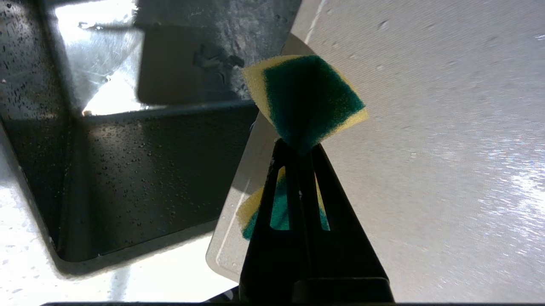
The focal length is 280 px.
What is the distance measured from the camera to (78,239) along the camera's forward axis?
8.42 inches

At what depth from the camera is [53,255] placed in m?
0.185

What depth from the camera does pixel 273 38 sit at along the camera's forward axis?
429 millimetres

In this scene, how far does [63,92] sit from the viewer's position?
12.22 inches

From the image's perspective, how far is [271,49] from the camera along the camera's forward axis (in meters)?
0.435

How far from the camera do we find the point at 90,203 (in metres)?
0.246

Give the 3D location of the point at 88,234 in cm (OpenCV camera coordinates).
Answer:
(-14.7, 6.3, 22.1)

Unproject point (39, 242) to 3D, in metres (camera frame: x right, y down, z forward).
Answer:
(-0.148, 0.054, 0.174)

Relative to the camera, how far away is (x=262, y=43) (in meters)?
0.421

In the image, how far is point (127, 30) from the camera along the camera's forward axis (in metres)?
0.321

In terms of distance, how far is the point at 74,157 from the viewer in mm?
285
